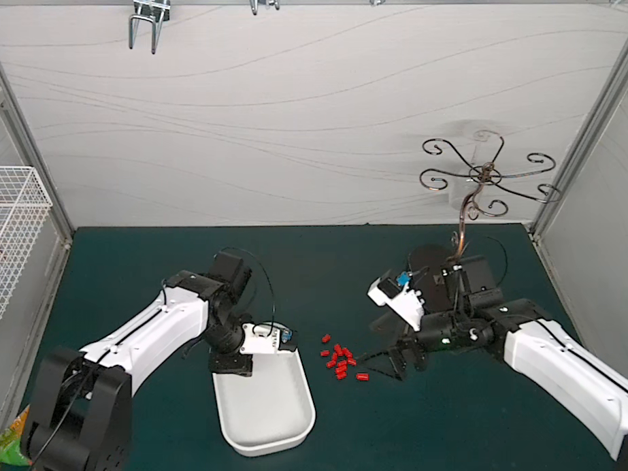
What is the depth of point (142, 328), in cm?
56.8
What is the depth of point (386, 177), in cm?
121.0
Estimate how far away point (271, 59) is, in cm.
93.6
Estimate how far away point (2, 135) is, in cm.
100.2
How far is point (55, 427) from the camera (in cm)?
49.7
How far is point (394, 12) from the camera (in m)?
0.865
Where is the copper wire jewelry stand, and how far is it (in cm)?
(486, 180), 88.3 cm
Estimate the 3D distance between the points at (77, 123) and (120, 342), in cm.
67.0
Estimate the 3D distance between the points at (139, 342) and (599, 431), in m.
0.485
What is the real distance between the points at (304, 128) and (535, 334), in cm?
64.6
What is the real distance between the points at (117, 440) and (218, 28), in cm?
72.1
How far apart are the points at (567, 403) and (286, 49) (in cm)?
74.2
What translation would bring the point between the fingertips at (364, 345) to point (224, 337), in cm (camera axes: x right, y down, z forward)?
-22.5, -1.9, -4.9
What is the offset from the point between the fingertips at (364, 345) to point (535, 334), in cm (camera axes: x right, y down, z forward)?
16.7, -4.5, -22.8
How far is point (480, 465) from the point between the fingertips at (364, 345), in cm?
30.6
